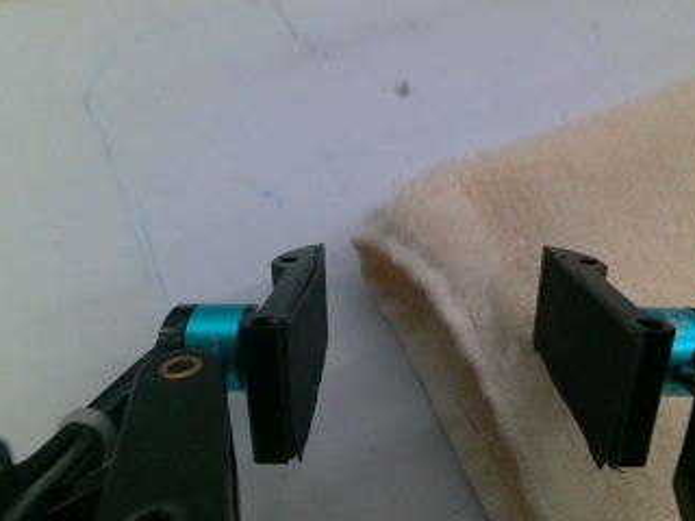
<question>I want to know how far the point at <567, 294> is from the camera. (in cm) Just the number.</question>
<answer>8.4</answer>
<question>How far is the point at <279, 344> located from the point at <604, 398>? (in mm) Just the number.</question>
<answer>52</answer>
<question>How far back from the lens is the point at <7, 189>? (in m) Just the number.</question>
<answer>0.138</answer>
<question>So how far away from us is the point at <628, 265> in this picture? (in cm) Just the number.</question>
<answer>12.4</answer>
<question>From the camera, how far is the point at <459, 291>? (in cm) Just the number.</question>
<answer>11.7</answer>
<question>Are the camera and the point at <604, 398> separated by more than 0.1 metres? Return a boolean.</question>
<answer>False</answer>
